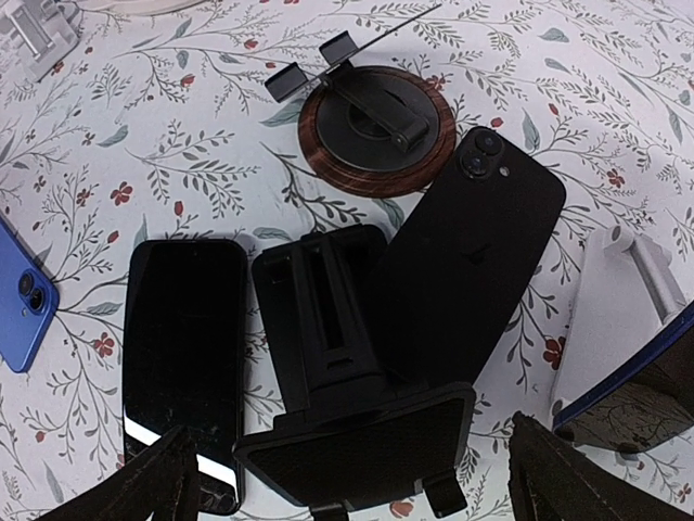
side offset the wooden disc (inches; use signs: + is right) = 0.3
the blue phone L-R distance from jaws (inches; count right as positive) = -8.3
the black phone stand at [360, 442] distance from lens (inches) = 3.6
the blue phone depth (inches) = 7.0
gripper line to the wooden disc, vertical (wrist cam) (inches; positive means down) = -1.6
